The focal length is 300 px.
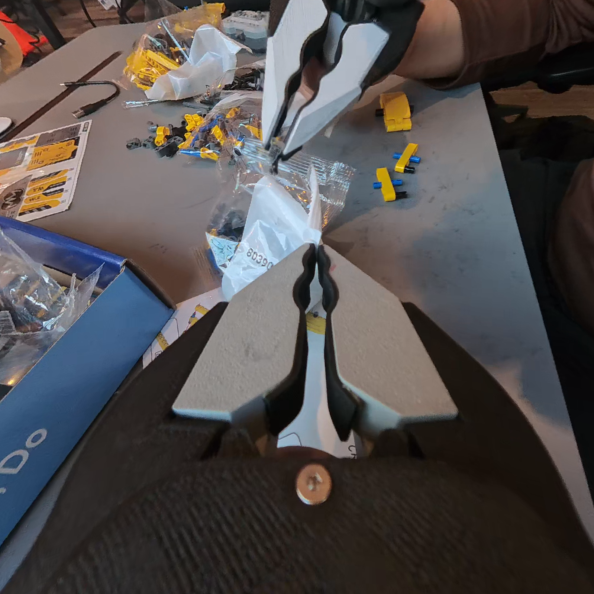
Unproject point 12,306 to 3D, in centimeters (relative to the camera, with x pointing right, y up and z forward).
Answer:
(-15.4, -0.3, 17.6)

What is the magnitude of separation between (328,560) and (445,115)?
14.44 inches

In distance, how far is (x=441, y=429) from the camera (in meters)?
0.062

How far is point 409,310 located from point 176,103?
0.445 m

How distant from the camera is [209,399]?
2.79 inches

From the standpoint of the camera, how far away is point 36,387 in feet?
0.488

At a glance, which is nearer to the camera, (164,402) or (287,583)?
(287,583)

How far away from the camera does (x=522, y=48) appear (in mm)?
273

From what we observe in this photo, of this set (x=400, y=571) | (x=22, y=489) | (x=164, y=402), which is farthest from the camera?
(x=22, y=489)

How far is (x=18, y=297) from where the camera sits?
0.564 feet

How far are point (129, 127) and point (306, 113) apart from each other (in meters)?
0.313

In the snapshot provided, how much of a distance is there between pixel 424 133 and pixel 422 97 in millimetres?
73

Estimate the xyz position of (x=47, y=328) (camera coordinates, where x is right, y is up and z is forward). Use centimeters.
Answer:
(-12.7, -1.4, 16.5)

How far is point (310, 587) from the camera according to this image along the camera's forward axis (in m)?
0.043

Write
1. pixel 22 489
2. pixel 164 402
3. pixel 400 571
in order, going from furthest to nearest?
pixel 22 489, pixel 164 402, pixel 400 571

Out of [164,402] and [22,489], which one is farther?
[22,489]

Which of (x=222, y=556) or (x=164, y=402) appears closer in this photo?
(x=222, y=556)

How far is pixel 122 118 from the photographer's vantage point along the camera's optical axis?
39.2cm

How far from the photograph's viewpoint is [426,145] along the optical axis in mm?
268

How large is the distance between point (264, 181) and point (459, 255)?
0.476 feet

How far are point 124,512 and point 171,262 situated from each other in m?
0.215

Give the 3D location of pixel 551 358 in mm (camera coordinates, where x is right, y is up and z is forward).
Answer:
(141, -33, 159)

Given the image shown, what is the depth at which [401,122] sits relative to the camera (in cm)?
27.9
